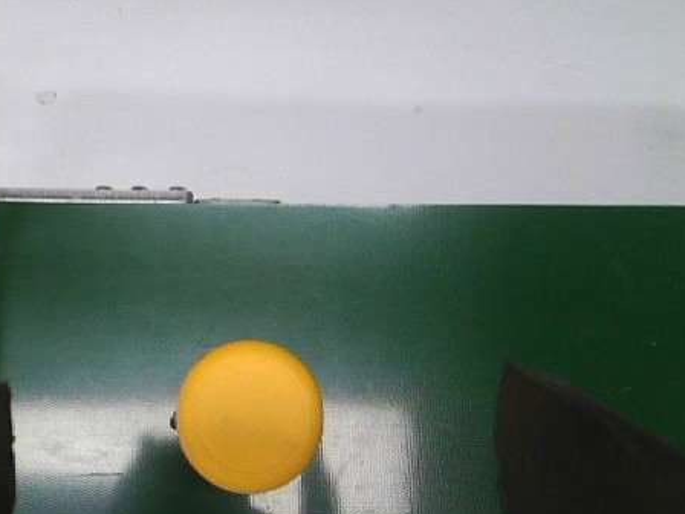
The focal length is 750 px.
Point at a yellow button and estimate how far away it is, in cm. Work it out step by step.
Position in the image: (249, 407)
Opposite edges: (249, 340), (249, 493)
Apparent size = 493 − 340 = 153 px
Actual size ≈ 3.4 cm
Depth = focal length × actual size ÷ apparent size = 750 × 3.4 ÷ 153 = 16.7 cm
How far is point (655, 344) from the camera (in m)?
0.273
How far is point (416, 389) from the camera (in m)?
0.267
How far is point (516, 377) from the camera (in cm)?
10.9
